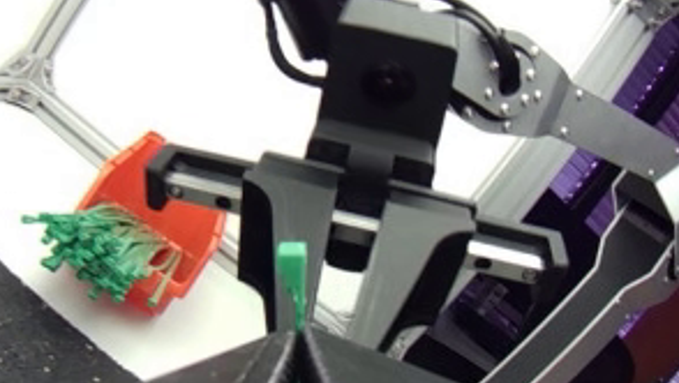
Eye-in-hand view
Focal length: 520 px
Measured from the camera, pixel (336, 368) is 73 mm away.
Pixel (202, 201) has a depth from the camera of 197 mm.
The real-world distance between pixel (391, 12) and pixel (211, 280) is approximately 610 mm.
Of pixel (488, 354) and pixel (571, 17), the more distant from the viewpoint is pixel (488, 354).
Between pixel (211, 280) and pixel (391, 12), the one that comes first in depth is pixel (391, 12).
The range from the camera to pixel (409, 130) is 192 mm.
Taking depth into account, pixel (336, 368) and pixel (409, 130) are 131 mm apart.
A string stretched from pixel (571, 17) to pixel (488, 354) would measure 1117 mm.
